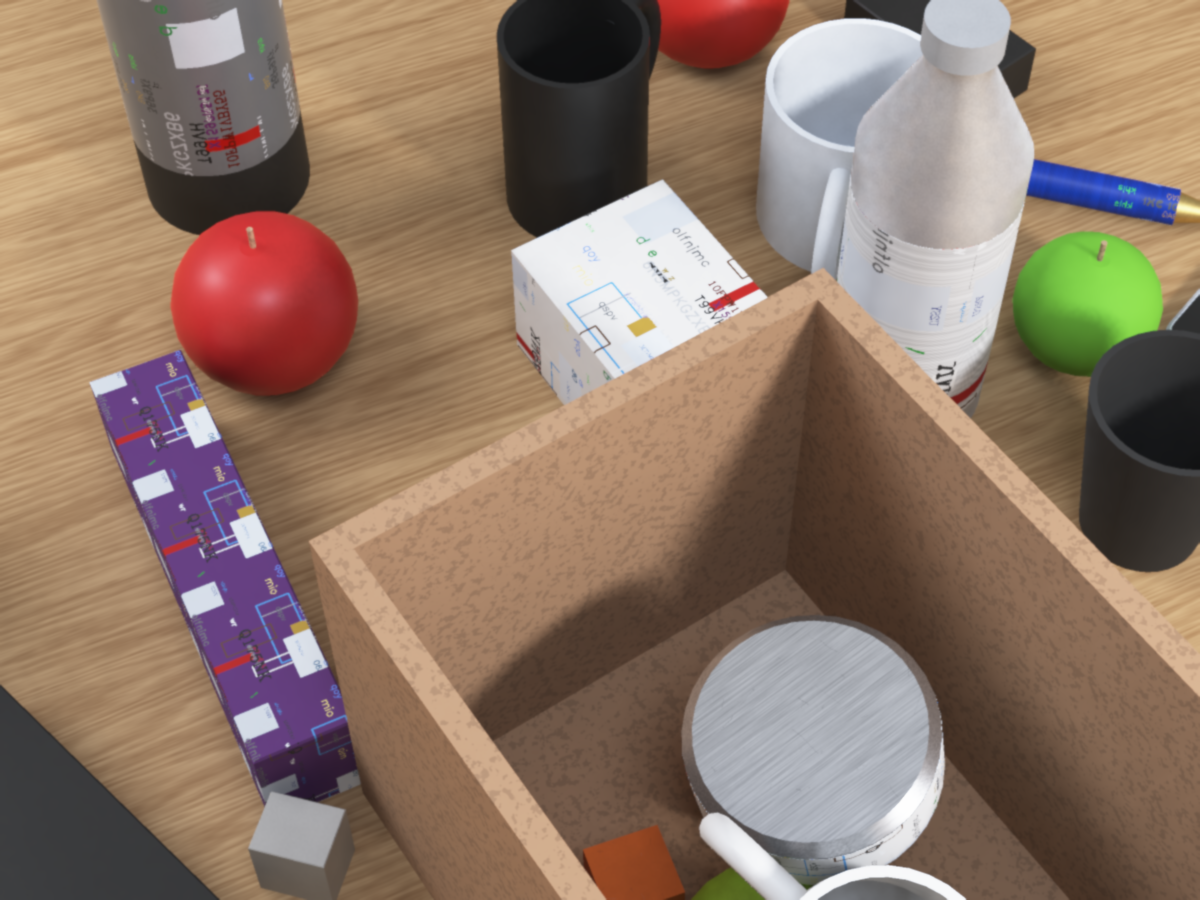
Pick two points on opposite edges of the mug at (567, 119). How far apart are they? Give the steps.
Actual span ≈ 6.4 cm
Opposite edges: (501, 119), (648, 119)
Span in the image = 648 − 501 = 147 px
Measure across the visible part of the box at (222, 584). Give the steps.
Actual span ≈ 4.1 cm
Opposite edges: (178, 603), (279, 560)
Span in the image = √((279 − 178)² + (603 − 560)²) = 110 px
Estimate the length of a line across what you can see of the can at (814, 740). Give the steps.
Actual span ≈ 8.7 cm
Opposite edges: (707, 666), (929, 819)
Span in the image = √((929 − 707)² + (819 − 666)²) = 270 px
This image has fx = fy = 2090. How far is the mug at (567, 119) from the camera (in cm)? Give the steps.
Depth = focal length × actual span / span in the image = 2090 × 6.4 / 147 = 91.0 cm
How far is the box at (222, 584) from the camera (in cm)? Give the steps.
Depth = focal length × actual span / span in the image = 2090 × 4.1 / 110 = 77.9 cm
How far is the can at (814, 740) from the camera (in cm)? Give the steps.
Depth = focal length × actual span / span in the image = 2090 × 8.7 / 270 = 67.3 cm
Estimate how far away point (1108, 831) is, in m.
0.701
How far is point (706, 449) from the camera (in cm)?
73.0
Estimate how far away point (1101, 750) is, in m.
0.679
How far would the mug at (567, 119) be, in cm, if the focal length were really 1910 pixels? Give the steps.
Depth = focal length × actual span / span in the image = 1910 × 6.4 / 147 = 83.2 cm
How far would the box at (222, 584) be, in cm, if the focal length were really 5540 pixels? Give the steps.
Depth = focal length × actual span / span in the image = 5540 × 4.1 / 110 = 206.5 cm
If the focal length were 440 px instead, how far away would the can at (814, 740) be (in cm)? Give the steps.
Depth = focal length × actual span / span in the image = 440 × 8.7 / 270 = 14.2 cm
